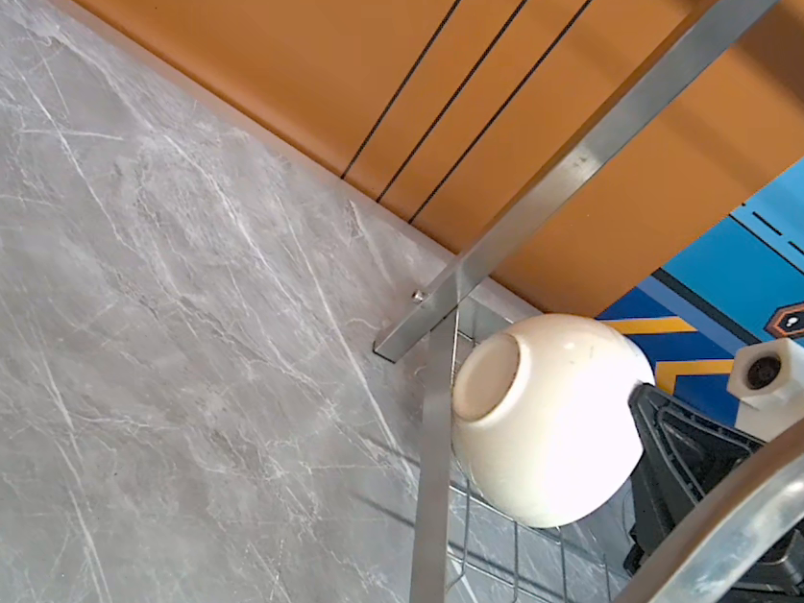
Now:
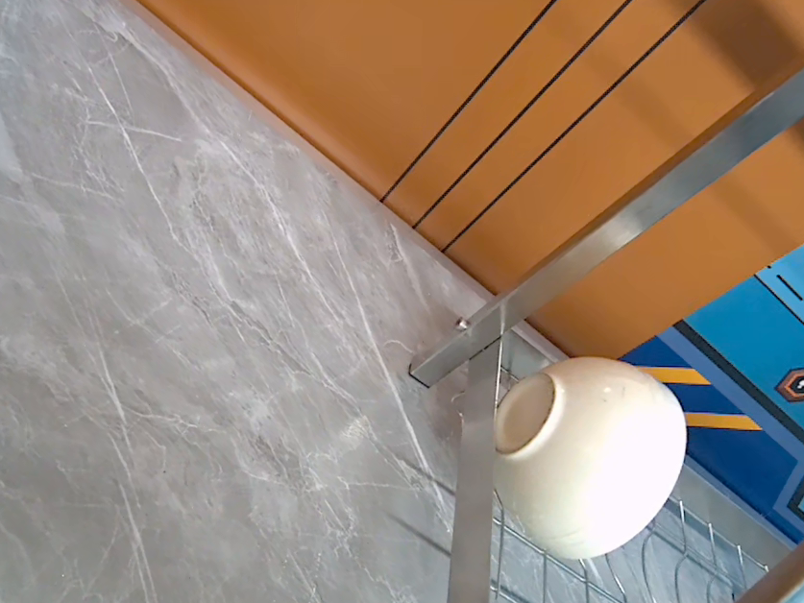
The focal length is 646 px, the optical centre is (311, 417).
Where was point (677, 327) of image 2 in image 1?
[656, 276]
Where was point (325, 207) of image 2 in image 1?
[278, 191]
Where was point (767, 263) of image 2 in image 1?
[742, 201]
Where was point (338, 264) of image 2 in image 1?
[294, 247]
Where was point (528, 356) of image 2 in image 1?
[492, 322]
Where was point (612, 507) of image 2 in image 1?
[569, 469]
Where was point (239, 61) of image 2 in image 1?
[182, 51]
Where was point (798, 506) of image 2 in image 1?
hidden
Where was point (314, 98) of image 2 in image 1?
[261, 80]
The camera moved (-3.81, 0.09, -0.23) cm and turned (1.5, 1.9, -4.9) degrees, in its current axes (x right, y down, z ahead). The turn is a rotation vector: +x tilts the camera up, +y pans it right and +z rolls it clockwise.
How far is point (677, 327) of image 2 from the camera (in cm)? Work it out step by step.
In image 1: (656, 276)
Lens distortion: small, but non-square pixels can throw off triangulation
Depth ≈ 59.6 cm
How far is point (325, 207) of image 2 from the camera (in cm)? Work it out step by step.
In image 1: (278, 191)
Lens distortion: small, but non-square pixels can throw off triangulation
Depth ≈ 49.3 cm
